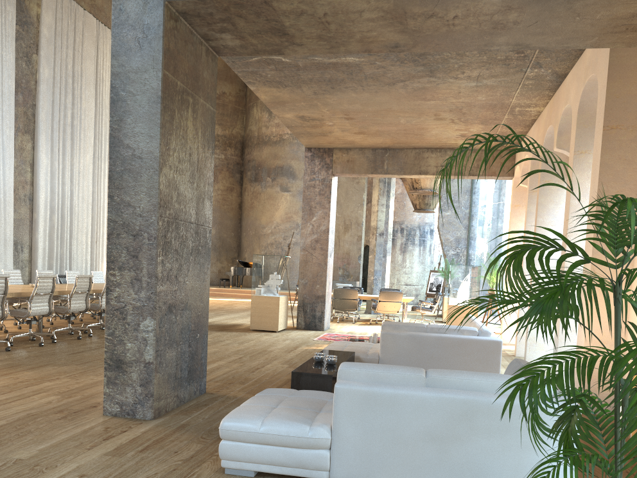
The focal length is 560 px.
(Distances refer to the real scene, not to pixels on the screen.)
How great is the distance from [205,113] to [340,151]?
6.92 m

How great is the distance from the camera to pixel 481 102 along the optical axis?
8.61 metres

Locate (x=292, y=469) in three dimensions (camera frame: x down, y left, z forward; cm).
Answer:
(136, 16, 321)

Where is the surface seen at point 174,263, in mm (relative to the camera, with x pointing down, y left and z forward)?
(205, 1213, 4786)

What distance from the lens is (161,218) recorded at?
4.54 meters

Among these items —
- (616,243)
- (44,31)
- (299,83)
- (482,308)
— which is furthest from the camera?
(44,31)

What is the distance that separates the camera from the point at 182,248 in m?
4.93

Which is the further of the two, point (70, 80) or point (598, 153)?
point (70, 80)

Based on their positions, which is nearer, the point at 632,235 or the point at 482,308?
the point at 632,235

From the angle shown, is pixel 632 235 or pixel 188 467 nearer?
pixel 632 235

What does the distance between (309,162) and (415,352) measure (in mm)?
6713

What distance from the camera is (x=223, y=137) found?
2775cm

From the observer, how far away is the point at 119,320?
4505mm

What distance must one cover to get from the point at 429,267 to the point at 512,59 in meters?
18.6

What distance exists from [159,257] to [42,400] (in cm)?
177

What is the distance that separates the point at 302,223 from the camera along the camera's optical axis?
12179 millimetres

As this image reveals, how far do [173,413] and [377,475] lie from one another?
7.23 feet

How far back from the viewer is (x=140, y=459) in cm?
347

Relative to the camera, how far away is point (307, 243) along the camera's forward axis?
12130 millimetres

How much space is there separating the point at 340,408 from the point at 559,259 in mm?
1549

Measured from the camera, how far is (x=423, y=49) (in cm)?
525

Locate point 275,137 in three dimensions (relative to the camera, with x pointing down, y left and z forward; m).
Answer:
(-4.54, 1.94, 26.50)

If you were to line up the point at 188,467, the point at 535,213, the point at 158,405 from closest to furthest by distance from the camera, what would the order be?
the point at 188,467, the point at 158,405, the point at 535,213
